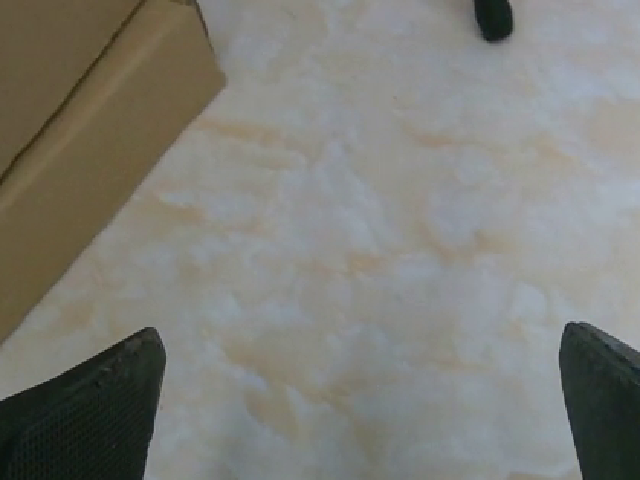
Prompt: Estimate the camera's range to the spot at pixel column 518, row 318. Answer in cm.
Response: 26.6 centimetres

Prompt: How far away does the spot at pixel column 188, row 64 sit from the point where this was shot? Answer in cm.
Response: 31.5 centimetres

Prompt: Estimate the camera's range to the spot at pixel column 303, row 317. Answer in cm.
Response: 27.8 centimetres

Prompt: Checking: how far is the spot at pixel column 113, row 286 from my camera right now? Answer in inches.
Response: 11.6 inches

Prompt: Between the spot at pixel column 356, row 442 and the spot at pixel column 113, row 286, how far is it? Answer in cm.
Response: 12.7 centimetres

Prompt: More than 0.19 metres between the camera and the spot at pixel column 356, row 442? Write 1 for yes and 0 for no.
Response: 1

